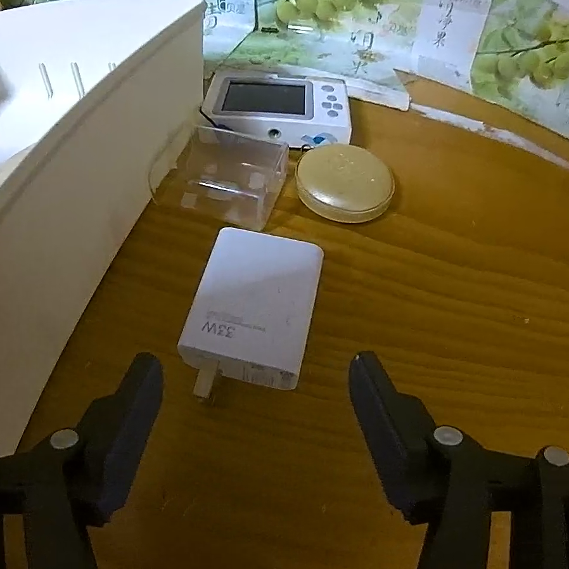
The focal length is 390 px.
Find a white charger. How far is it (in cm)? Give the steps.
Pixel: (251, 311)
Edge pixels: (234, 379), (265, 234)
Apparent size = sqrt((265 - 234)**2 + (379 - 234)**2) = 148 px
True size ~ 6.3 cm
Depth = focal length * true size / apparent size = 390 * 6.3 / 148 = 16.6 cm
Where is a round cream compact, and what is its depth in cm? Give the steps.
Pixel: (343, 182)
Edge pixels: (296, 167), (392, 199)
Apparent size = sqrt((392 - 296)**2 + (199 - 167)**2) = 101 px
True size ~ 5.5 cm
Depth = focal length * true size / apparent size = 390 * 5.5 / 101 = 21.2 cm
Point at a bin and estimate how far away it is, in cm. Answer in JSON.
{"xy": [30, 254], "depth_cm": 12.1}
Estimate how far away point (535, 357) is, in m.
0.159
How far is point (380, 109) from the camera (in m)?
0.271
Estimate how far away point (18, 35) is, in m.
0.241
